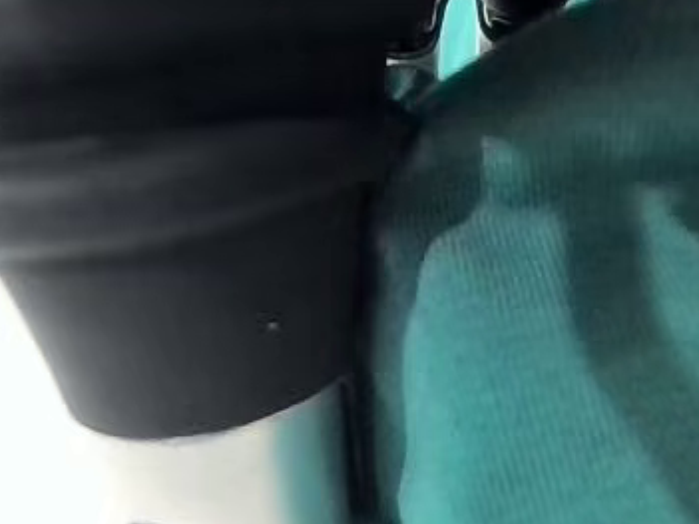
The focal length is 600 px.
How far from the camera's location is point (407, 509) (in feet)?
0.22

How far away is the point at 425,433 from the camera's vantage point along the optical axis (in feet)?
0.21

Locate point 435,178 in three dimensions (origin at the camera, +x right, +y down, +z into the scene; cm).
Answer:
(0.9, -0.9, 6.1)

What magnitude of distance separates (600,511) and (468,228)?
0.03m

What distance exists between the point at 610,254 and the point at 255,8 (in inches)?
1.51

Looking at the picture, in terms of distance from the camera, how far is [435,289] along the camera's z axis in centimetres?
6.1

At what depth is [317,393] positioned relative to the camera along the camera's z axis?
6.4 cm

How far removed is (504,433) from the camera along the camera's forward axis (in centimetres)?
5.9

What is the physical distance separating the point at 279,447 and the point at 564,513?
3.0cm

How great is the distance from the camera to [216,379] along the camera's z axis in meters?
0.06

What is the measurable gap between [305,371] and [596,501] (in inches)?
1.29

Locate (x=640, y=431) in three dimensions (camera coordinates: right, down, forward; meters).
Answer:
(0.029, 0.017, 0.056)

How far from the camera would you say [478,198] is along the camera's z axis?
0.196ft

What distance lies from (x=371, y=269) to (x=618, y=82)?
3.1cm

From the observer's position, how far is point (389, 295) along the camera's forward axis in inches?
2.53

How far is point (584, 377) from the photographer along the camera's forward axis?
0.187 feet

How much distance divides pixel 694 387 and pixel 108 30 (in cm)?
5.9

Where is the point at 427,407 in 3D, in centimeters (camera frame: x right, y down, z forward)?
(0.8, 1.6, 6.4)
